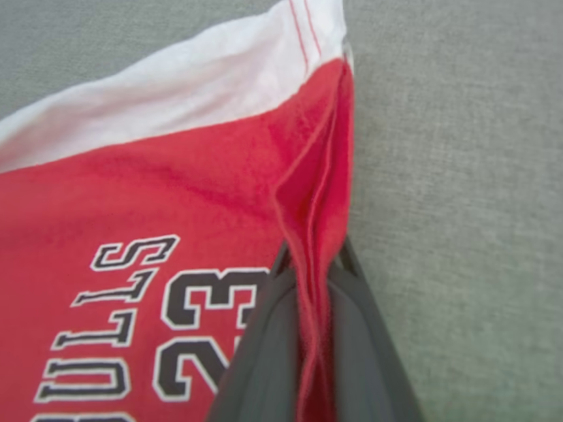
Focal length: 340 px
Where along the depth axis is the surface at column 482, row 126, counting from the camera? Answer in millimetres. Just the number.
107

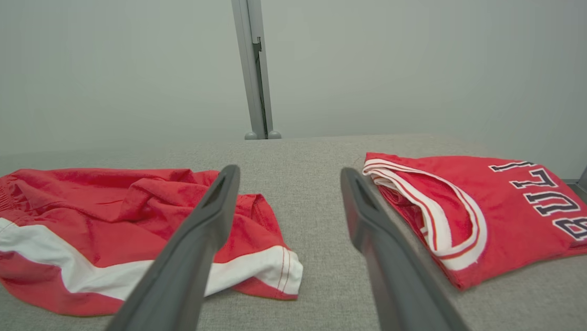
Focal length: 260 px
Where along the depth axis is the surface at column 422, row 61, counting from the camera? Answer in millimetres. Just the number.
626

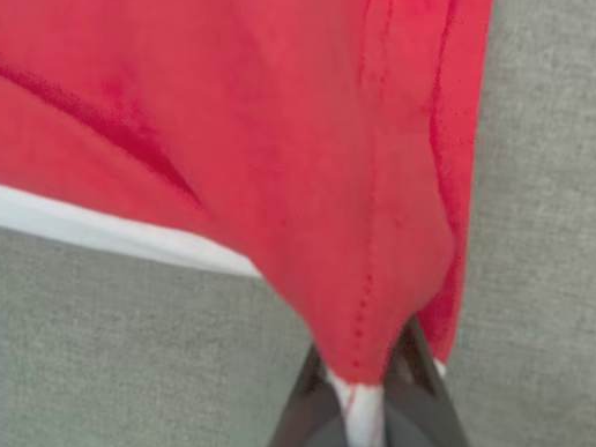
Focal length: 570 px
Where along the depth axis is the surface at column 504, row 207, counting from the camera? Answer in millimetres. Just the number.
120

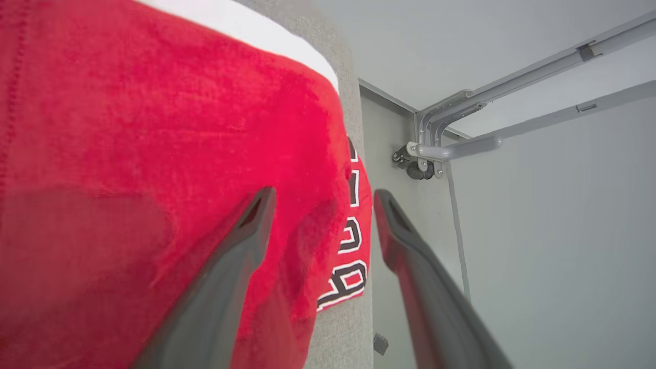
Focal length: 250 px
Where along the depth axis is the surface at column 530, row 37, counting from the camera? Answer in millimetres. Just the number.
537

